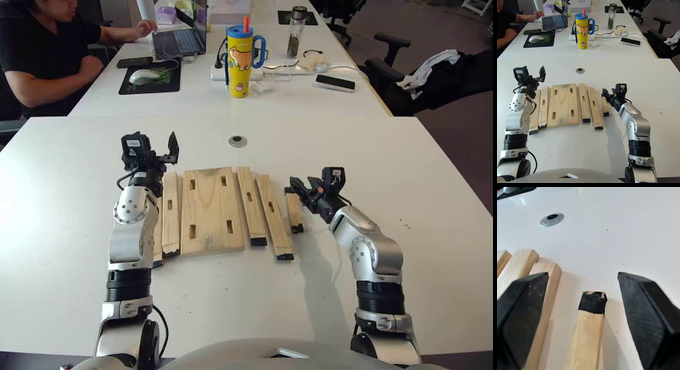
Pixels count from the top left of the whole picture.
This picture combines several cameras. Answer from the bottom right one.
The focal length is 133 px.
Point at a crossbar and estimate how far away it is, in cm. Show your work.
Location: (590, 335)
Opposite edges: (574, 330), (602, 334)
Span in pixels = √((602 − 574)² + (334 − 330)²) = 28 px
Physical span ≈ 2.4 cm
Depth = focal length × physical span / span in pixels = 133 × 2.4 / 28 = 11.4 cm
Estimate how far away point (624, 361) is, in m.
0.103
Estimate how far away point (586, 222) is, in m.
0.262
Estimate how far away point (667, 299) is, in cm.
6.2
